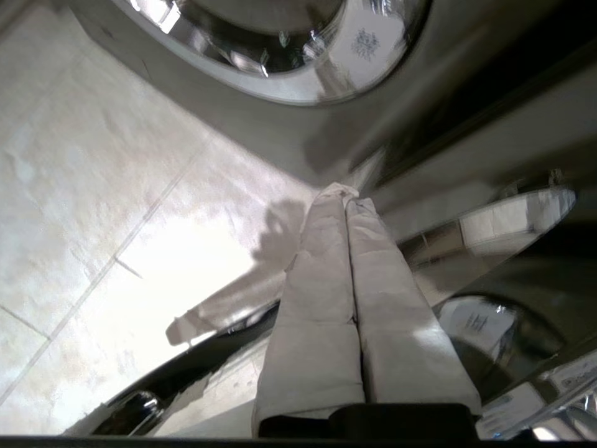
**Looking at this photo, what's the depth of the spot at pixel (x=234, y=91)? A rough figure will do.**
about 27 inches

**What's the distance to the spot at pixel (x=80, y=218) from the camera position? A rough figure will do.**
about 35 inches

**In this picture, how far from the camera is the spot at pixel (x=437, y=96)? A rough figure will do.**
about 18 inches

**How much distance lies between the spot at pixel (x=231, y=78) and the spot at pixel (x=90, y=231), point to point? A rough figure will do.**
about 20 inches

